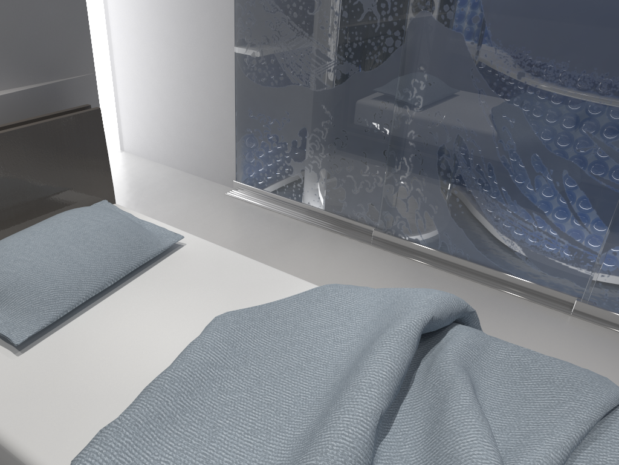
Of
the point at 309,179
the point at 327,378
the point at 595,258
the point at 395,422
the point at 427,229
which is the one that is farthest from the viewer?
the point at 309,179

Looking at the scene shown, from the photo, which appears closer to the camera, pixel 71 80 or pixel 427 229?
pixel 71 80

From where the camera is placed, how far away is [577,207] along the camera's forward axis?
2.37 m

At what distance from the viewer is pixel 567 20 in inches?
83.4

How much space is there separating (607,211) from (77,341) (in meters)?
2.14

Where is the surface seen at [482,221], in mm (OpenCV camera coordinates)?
(851, -52, 2633)

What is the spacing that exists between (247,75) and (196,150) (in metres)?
0.72

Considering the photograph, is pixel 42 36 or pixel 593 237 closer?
pixel 42 36

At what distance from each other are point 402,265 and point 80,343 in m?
1.72

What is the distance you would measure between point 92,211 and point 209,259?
1.46ft

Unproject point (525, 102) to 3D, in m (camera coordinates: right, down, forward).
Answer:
(0.93, -0.56, 2.32)

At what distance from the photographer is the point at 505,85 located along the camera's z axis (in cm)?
234

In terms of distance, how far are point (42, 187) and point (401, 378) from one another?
1541mm

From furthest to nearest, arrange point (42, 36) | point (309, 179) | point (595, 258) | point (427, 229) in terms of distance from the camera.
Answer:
1. point (309, 179)
2. point (427, 229)
3. point (595, 258)
4. point (42, 36)

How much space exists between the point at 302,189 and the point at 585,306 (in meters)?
1.61

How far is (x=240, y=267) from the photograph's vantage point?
1.93 m

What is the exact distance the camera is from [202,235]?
2968 millimetres

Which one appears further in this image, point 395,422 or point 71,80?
point 71,80

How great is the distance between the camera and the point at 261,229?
3064 millimetres

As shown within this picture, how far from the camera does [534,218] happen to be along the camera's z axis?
8.18ft

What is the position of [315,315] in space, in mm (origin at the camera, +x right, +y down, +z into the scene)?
(18, 257, 1669)

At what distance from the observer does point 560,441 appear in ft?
3.95

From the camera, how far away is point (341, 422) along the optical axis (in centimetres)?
116
